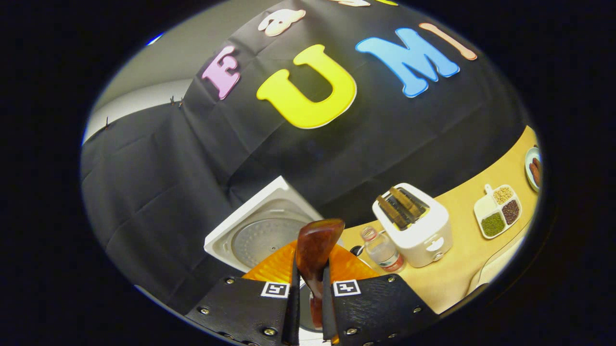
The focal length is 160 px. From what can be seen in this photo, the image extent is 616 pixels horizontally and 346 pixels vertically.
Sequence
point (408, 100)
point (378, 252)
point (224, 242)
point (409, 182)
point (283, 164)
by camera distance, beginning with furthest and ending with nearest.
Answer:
point (283, 164)
point (409, 182)
point (408, 100)
point (378, 252)
point (224, 242)

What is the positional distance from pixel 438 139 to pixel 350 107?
306 millimetres

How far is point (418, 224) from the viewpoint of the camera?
0.225m

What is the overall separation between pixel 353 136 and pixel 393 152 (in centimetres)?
14.0

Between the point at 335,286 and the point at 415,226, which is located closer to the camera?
the point at 335,286

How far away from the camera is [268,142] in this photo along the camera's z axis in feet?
1.883

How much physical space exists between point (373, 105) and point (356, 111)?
5.8 centimetres

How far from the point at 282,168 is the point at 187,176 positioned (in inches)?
24.13

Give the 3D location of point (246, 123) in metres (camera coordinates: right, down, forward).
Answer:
(-0.258, -0.246, 0.572)

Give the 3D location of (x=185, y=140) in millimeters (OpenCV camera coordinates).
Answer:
(-715, -237, 663)

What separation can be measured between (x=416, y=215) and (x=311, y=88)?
1.603 ft

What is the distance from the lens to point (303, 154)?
54.0 cm

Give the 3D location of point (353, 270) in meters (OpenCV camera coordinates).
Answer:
(0.030, 0.072, 0.083)

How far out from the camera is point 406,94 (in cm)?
32.9

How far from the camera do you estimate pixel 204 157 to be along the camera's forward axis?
2.311 ft

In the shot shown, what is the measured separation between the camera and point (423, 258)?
21.2 cm

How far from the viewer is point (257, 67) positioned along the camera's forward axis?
44.2 centimetres

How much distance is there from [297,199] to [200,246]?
1026 mm

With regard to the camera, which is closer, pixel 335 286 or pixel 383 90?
pixel 335 286

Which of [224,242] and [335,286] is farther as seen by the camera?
[224,242]

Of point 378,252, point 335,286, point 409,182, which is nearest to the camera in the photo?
point 335,286

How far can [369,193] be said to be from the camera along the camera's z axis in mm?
525

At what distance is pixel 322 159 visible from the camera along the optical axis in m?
0.527
